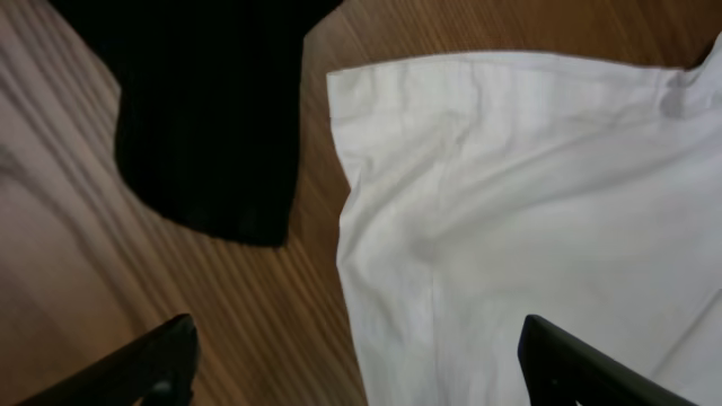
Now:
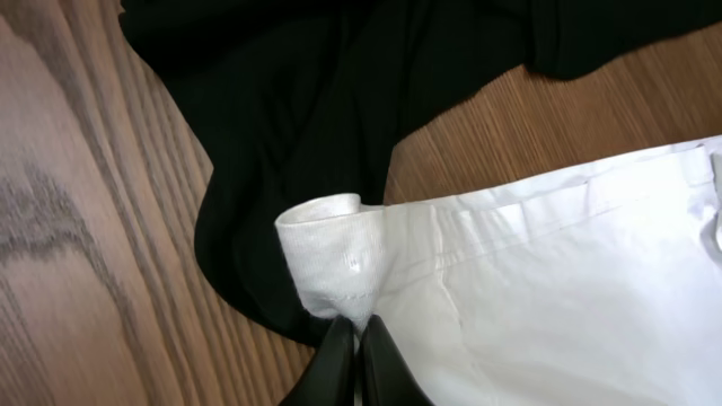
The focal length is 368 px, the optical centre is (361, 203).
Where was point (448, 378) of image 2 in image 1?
[384, 261]
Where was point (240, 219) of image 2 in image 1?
[152, 133]
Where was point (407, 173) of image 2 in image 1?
[324, 64]
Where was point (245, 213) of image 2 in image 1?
[155, 127]
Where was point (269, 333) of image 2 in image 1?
[210, 236]
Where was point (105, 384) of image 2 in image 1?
[77, 291]
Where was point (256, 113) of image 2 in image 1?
[145, 18]
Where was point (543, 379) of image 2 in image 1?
[479, 255]
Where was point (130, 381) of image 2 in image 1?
[97, 287]
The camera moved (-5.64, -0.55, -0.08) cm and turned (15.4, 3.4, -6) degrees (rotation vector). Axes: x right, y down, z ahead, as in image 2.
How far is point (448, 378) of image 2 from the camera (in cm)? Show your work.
Match in image 1: (384, 261)
Lens distortion: small
With the camera's turn undone = (384, 261) rotated by (-15.4, -3.4, 6) degrees = (351, 370)
Shift in x = 351 - 448 = -97 px
Pixels from centre = 351 - 361 = -10 px
Depth = (focal length * move right - pixels from centre * move ahead) / shift = (368 * (-5.64) - (-10) * (-0.08)) / (-97) = (-2075.52 - 0.8) / (-97) = -2076.32 / (-97) = 21.4 cm
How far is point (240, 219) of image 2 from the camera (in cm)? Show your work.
Match in image 1: (152, 133)
Lens distortion: small
With the camera's turn undone = (152, 133) rotated by (-15.4, -3.4, 6) degrees = (131, 209)
Shift in x = 131 - 240 = -109 px
Pixels from centre = 131 - 361 = -230 px
Depth = (focal length * move right - pixels from centre * move ahead) / shift = (368 * (-5.64) - (-230) * (-0.08)) / (-109) = (-2075.52 - 18.4) / (-109) = -2093.92 / (-109) = 19.2 cm
